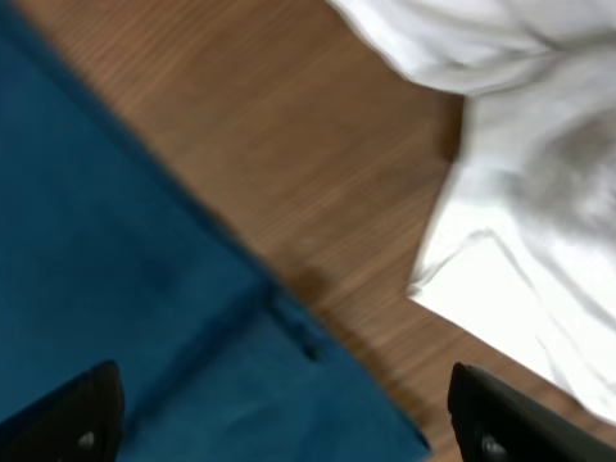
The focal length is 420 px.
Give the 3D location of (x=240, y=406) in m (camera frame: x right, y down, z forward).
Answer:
(-0.033, 0.087, 0.204)

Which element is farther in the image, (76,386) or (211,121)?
(211,121)

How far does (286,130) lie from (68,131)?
0.099 meters

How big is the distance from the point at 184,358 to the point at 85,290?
59mm

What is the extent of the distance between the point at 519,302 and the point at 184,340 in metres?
0.161

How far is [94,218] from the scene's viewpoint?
0.629ft

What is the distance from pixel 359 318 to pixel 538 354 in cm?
8.7

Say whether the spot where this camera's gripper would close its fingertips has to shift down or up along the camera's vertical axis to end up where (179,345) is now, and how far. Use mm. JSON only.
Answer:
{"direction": "down", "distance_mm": 22}

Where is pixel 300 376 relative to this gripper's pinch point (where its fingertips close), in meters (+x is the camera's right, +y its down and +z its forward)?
(0.000, 0.034, 0.101)

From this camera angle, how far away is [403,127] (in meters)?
0.182

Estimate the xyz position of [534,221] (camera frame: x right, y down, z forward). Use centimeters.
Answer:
(9.8, -0.4, 18.2)

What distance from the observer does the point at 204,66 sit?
0.177 meters

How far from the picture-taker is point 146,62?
177 millimetres

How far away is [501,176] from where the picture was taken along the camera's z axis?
0.597 feet

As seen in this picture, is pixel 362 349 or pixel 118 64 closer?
pixel 118 64

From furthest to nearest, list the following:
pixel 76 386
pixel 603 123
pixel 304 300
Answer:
pixel 304 300 → pixel 603 123 → pixel 76 386

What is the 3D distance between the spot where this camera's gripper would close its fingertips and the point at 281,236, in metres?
0.103

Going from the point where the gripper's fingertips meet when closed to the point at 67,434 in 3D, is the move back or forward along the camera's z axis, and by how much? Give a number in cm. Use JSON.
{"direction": "back", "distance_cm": 2.5}

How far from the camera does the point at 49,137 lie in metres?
0.184

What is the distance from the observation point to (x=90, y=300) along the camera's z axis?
20.1 cm

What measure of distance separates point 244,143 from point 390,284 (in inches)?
3.69

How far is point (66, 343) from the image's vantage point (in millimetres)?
206

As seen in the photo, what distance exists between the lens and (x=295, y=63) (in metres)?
0.177

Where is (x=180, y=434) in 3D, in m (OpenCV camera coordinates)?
(-0.066, 0.105, 0.212)

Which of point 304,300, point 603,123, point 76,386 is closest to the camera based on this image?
point 76,386

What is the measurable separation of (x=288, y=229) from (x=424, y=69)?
8.9cm

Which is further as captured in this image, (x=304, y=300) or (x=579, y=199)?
(x=304, y=300)
